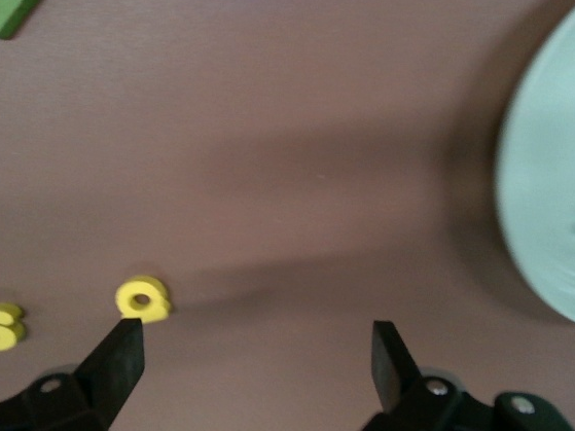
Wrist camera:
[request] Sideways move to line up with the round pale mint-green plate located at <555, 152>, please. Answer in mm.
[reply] Close to 150 millimetres right.
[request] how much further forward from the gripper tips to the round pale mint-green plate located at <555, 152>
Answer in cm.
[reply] Roughly 4.7 centimetres.
